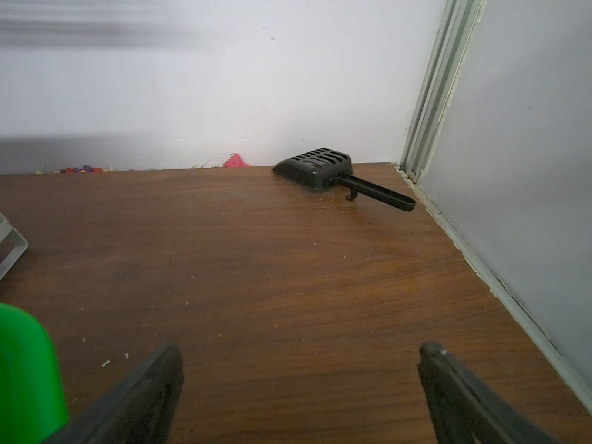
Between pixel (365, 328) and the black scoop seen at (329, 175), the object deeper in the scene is the black scoop seen at (329, 175).
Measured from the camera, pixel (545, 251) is 11 in away.
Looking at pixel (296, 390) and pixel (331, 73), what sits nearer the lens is pixel (296, 390).
